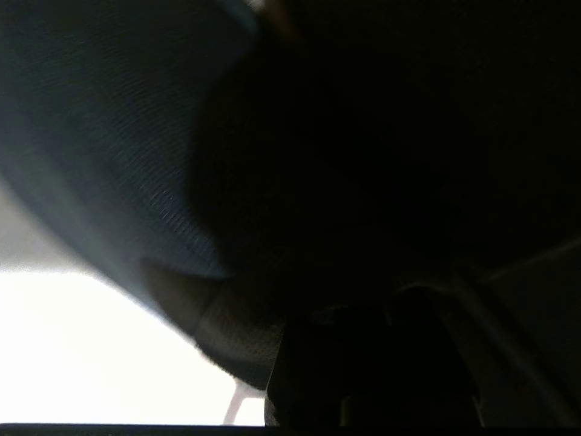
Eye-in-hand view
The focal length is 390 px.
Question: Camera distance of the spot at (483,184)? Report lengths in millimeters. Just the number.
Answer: 122

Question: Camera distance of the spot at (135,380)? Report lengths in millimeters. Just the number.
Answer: 189

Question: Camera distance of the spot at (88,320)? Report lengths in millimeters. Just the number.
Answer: 181

